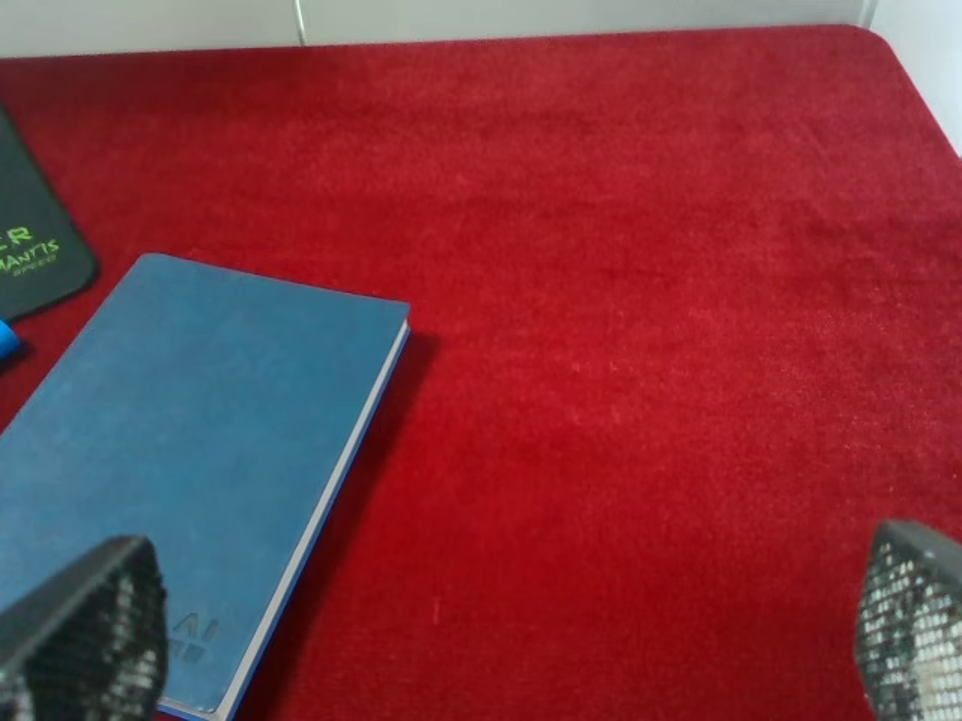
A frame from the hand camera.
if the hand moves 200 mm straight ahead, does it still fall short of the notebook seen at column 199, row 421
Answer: yes
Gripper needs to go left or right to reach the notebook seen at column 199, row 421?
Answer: left
